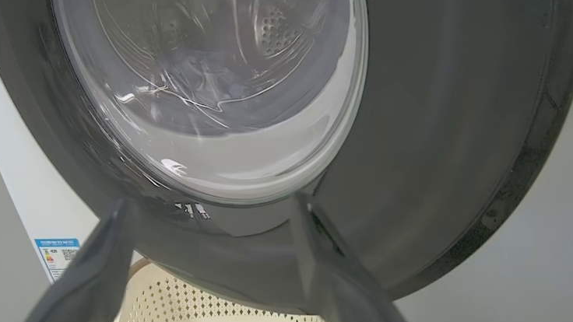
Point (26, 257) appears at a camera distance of 25.0 in.
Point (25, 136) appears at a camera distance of 15.9 in.
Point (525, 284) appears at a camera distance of 27.4 in.
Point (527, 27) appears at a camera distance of 6.4 in.
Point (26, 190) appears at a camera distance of 17.9 in.
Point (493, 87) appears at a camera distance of 7.1 in.
